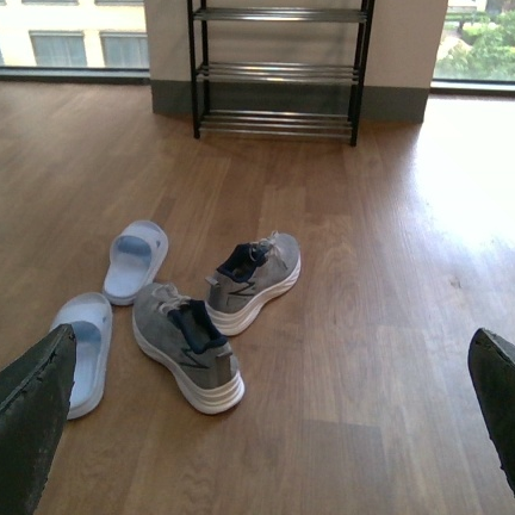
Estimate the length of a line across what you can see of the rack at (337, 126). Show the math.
Real size ≈ 55.9 cm
Opposite edges: (190, 44), (367, 44)
Apparent size = 367 - 190 = 177 px
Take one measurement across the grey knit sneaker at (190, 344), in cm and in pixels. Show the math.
Real size ≈ 9.4 cm
Opposite edges: (166, 366), (213, 325)
Apparent size = √((213 - 166)² + (366 - 325)²) = 62 px
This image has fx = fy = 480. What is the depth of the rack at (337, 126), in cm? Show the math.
Depth = focal length × real size / apparent size = 480 × 55.9 / 177 = 151.6 cm
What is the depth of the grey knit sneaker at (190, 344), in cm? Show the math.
Depth = focal length × real size / apparent size = 480 × 9.4 / 62 = 72.8 cm
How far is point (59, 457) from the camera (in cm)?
61.2
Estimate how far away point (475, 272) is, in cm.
94.9
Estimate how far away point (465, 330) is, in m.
0.81
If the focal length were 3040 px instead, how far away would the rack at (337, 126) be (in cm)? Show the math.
Depth = focal length × real size / apparent size = 3040 × 55.9 / 177 = 960.1 cm
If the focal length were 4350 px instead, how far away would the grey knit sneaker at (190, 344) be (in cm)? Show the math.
Depth = focal length × real size / apparent size = 4350 × 9.4 / 62 = 659.5 cm
